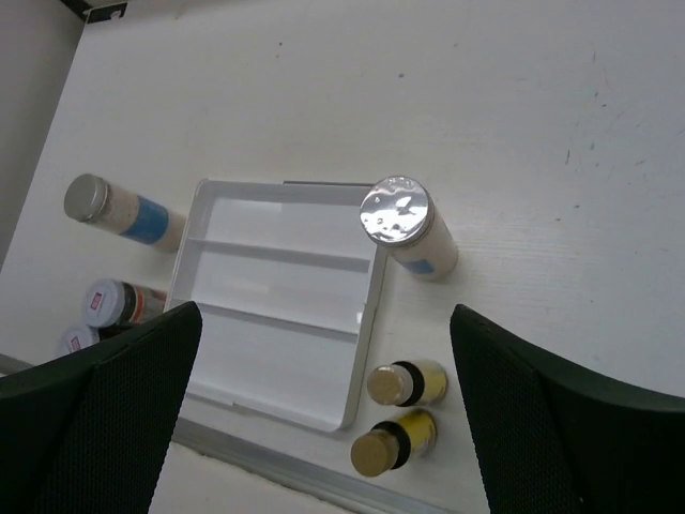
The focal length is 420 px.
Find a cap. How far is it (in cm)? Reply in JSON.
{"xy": [105, 297], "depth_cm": 51.2}
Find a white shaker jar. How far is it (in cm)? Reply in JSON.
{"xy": [402, 222], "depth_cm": 32.7}
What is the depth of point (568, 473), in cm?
7.1
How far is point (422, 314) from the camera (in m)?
0.453
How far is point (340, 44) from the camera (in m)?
0.581
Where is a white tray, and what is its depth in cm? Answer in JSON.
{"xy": [279, 265], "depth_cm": 53.0}
